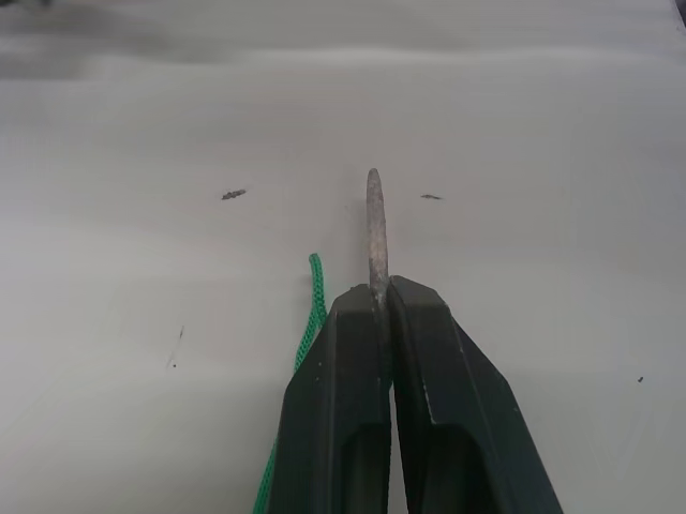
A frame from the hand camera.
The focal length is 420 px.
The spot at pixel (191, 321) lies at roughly 4.8 inches from the camera.
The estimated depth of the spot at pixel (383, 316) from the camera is 3.4 inches.
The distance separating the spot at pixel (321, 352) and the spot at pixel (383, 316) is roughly 0.8 inches.
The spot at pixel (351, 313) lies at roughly 3.0 inches from the camera.
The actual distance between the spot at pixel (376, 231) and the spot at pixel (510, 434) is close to 2.2 inches.
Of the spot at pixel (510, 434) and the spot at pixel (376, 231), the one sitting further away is the spot at pixel (376, 231).
